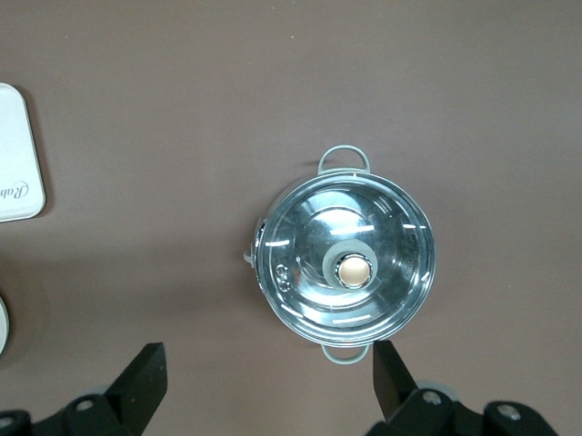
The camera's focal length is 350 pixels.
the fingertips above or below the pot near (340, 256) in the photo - below
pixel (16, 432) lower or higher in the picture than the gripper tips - lower
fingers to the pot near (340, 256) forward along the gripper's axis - 26.0 centimetres
